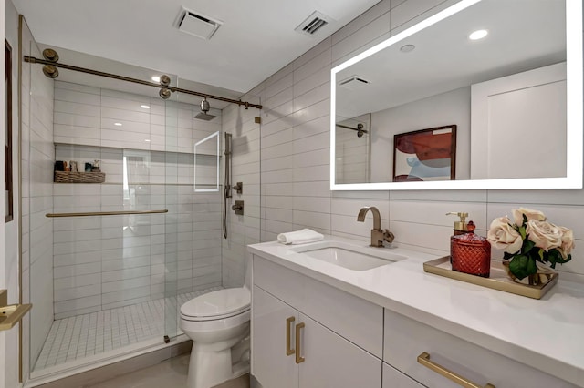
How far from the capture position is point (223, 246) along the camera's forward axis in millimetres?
2572

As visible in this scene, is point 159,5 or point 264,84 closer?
point 159,5

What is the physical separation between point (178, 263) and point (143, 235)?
448mm

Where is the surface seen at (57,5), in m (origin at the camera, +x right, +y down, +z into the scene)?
(-1.32, -1.07, 1.46)

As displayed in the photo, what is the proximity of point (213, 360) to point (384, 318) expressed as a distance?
1370mm

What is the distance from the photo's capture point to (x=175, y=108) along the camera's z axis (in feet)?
7.42

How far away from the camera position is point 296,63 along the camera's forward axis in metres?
2.04

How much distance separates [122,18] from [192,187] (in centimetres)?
128

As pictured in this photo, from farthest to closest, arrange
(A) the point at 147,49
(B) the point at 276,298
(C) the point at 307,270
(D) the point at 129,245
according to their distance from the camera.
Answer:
1. (D) the point at 129,245
2. (A) the point at 147,49
3. (B) the point at 276,298
4. (C) the point at 307,270

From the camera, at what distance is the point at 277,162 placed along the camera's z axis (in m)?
2.25

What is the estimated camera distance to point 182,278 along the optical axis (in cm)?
230

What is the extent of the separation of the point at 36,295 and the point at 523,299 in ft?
8.53

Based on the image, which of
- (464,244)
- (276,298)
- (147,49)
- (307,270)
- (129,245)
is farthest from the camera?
(129,245)

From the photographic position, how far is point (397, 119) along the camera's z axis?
137 centimetres

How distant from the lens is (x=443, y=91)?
3.85 feet

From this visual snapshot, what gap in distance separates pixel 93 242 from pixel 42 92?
1.24 metres

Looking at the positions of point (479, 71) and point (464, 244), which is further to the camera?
point (479, 71)

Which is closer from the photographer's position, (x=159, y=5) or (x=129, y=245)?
(x=159, y=5)

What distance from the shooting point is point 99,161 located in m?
2.23

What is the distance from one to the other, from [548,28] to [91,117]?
280cm

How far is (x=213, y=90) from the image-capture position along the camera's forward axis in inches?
97.3

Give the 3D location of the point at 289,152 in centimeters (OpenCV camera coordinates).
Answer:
(-2, -34, 211)

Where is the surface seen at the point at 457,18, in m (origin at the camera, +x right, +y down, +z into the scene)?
(0.71, -0.75, 1.12)
